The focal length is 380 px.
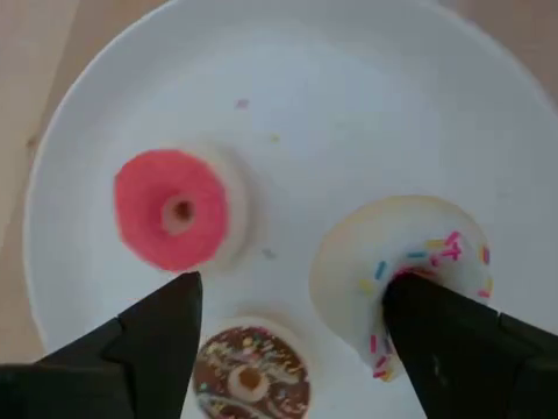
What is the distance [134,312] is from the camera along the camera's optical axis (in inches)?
2.95

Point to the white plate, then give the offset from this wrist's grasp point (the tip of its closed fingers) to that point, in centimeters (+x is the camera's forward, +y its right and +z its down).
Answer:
[531,175], offset (1.7, 7.9, -3.1)

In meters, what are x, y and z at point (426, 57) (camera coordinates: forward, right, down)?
(0.127, 0.048, -0.050)

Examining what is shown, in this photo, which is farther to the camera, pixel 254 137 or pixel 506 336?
pixel 254 137

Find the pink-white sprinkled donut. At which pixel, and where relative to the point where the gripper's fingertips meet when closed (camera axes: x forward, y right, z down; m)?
(351, 262), offset (0.010, 0.019, -0.004)

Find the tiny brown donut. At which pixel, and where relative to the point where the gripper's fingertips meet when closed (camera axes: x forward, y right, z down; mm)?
[250, 370], offset (36, -14, 43)

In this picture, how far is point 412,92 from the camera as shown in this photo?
0.430 feet

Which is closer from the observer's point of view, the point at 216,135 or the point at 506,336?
the point at 506,336

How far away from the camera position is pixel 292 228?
0.488 ft

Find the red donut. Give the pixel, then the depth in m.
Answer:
[173,212], 0.135 m

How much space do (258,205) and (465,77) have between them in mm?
83

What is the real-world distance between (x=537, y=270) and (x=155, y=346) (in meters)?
0.127

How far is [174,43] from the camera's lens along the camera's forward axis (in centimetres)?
13.7

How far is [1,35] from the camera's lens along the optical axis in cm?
16.9

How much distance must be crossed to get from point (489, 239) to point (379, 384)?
0.227 feet

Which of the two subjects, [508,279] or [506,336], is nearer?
[506,336]

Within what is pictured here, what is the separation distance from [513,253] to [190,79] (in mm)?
131

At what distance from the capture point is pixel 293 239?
14.9 cm

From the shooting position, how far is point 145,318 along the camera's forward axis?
0.072 metres

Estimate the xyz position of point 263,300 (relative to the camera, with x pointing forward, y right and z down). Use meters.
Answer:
(0.153, -0.007, 0.037)

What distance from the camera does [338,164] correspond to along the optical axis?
0.142 metres
